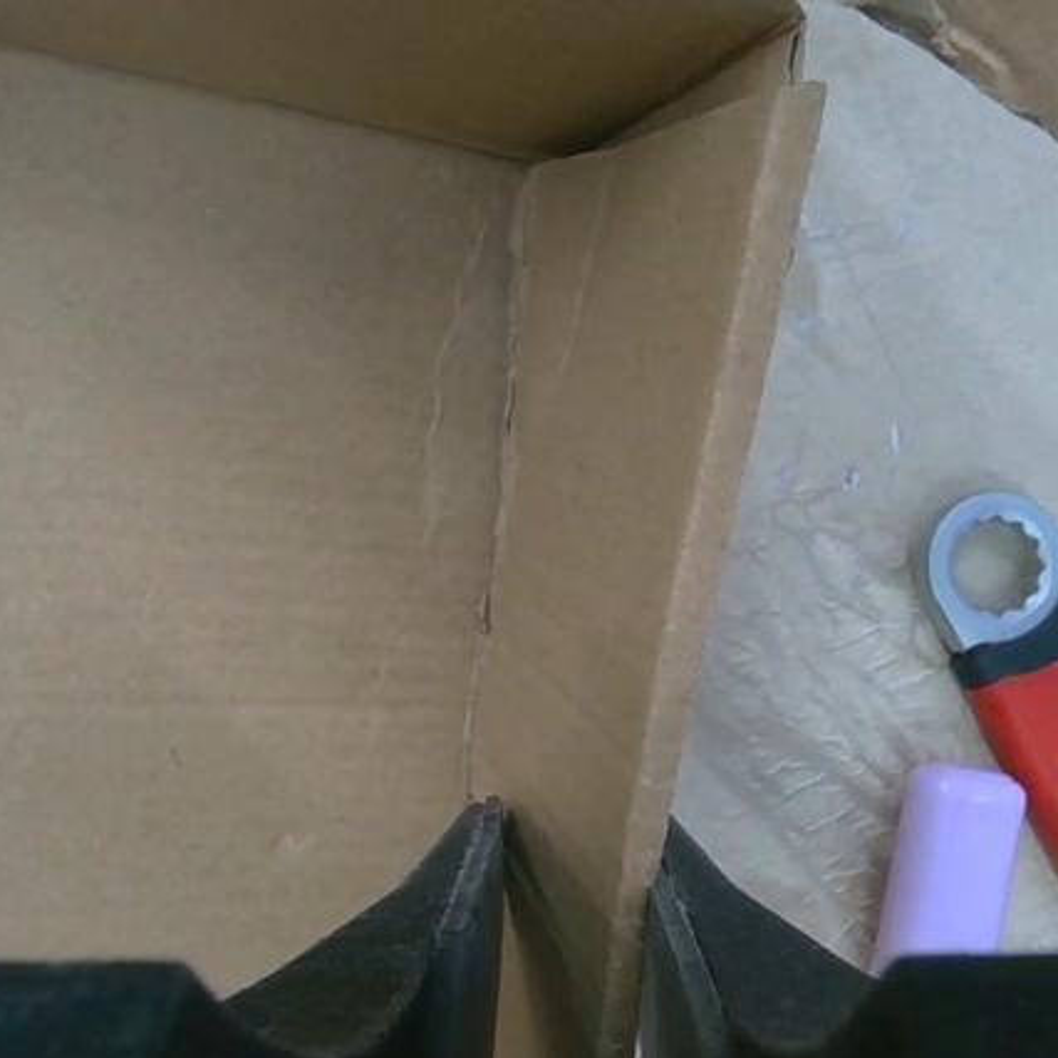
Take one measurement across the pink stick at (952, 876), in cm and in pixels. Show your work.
True size ≈ 2.3 cm
Edges: (889, 863), (1008, 888)
Size in pixels = √((1008 - 889)² + (888 - 863)²) = 122 px
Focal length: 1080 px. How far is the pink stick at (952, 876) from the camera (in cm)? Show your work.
Distance = focal length · true size / size in pixels = 1080 · 2.3 / 122 = 20.4 cm
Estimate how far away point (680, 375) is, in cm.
12.1
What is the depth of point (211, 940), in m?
0.189
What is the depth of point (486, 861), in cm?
12.1
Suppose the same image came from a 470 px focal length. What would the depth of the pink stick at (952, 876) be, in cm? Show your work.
Distance = focal length · true size / size in pixels = 470 · 2.3 / 122 = 8.9 cm
